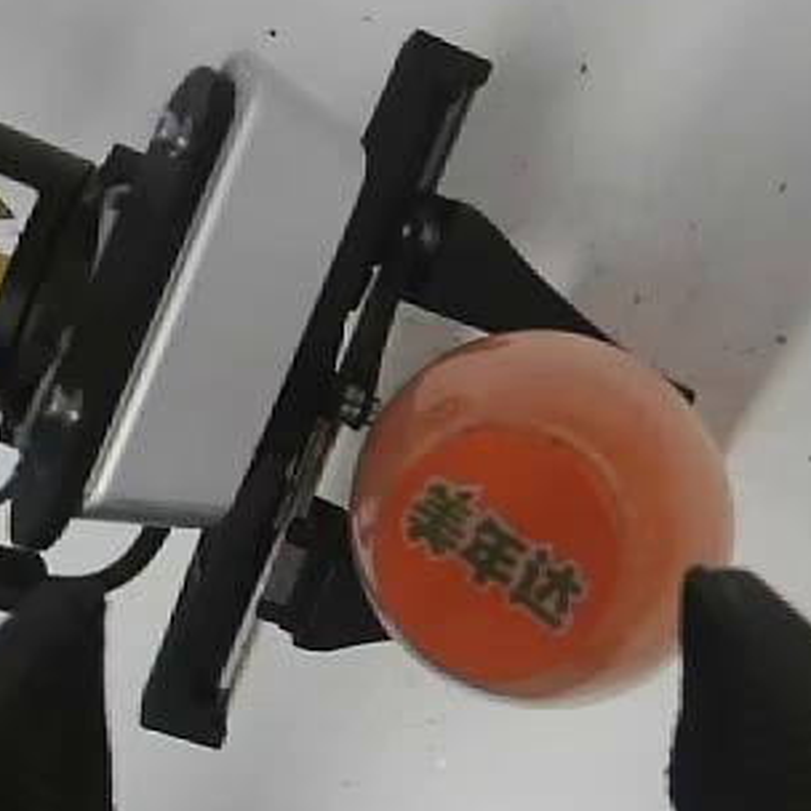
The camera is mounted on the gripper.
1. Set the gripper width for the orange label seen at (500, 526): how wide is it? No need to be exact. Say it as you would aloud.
one inch
